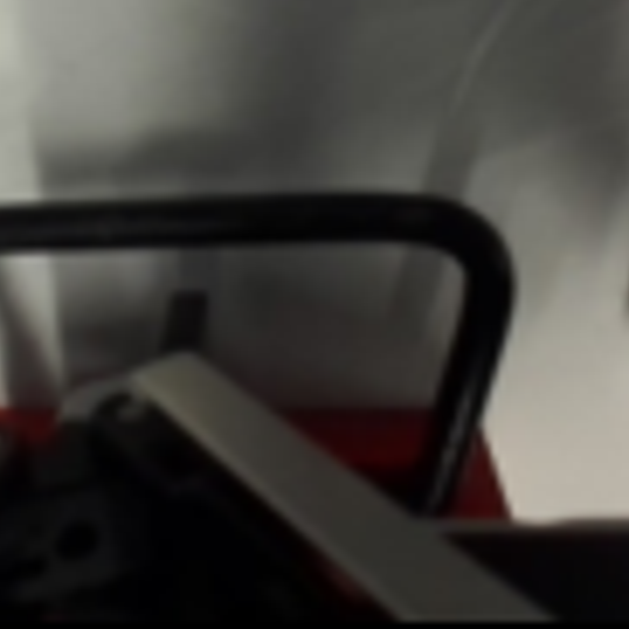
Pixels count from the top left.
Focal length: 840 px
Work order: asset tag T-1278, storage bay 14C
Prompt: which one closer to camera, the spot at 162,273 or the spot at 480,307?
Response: spot at 480,307

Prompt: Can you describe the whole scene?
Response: The view is dark and slightly out of focus, with a smooth, pale grey background that has soft shadows and reflections. A black tube runs across the middle and bends downward on the right. Below it are a slanted grey strip, some dark parts on the left and a patch of deep red.

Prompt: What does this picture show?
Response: It is a dim, blurry close-up of a bent black bar, with a grey slanted strip, dark parts and something red below it, against a pale grey background.

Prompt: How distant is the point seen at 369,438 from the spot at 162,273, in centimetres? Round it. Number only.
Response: 6

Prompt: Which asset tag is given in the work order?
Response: T-1278

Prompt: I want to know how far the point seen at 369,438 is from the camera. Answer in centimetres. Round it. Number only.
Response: 18

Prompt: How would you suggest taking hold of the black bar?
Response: Grip it around its straight, level part, keeping clear of the parts below.

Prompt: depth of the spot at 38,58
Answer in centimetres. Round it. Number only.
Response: 14

